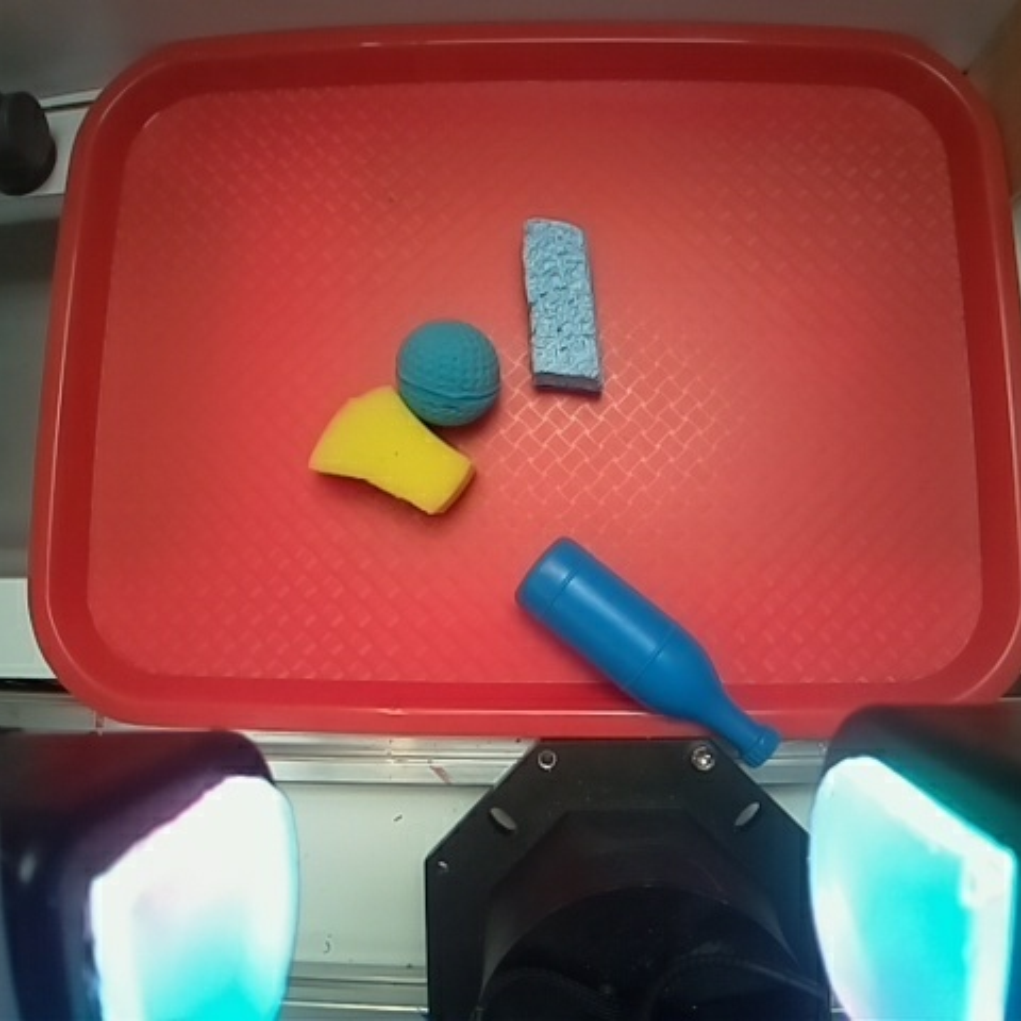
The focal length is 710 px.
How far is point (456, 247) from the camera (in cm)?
30.7
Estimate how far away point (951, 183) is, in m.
0.304
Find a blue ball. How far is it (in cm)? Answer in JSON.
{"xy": [449, 373], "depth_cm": 27.1}
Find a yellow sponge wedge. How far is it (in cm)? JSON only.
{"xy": [388, 452], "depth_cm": 27.1}
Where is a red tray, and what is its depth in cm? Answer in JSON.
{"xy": [517, 54], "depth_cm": 30.9}
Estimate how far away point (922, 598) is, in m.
0.288
